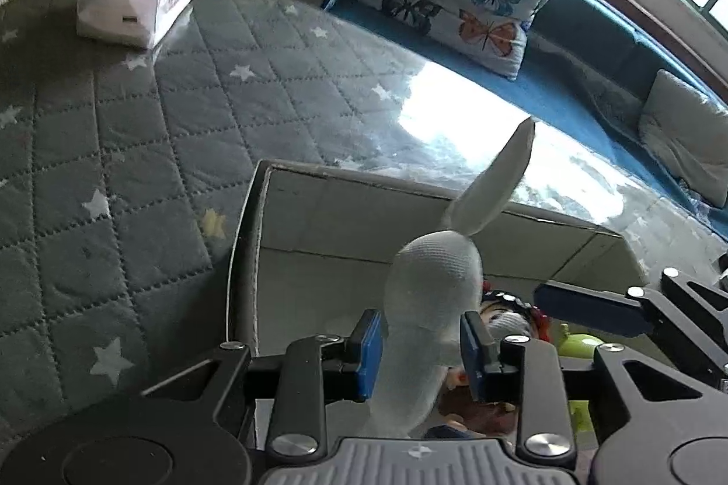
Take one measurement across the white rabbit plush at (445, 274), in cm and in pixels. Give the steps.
Physical size ≈ 4.3 cm
Edges: (394, 257), (481, 287)
Size in pixels = √((481 - 394)² + (287 - 257)²) = 92 px
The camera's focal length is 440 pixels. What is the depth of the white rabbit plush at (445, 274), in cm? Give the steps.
Distance from the camera = focal length × physical size / size in pixels = 440 × 4.3 / 92 = 20.6 cm
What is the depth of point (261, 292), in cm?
22.6
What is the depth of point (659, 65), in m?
1.665
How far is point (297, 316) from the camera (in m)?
0.229
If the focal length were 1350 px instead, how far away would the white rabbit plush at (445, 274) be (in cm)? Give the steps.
Distance from the camera = focal length × physical size / size in pixels = 1350 × 4.3 / 92 = 63.1 cm
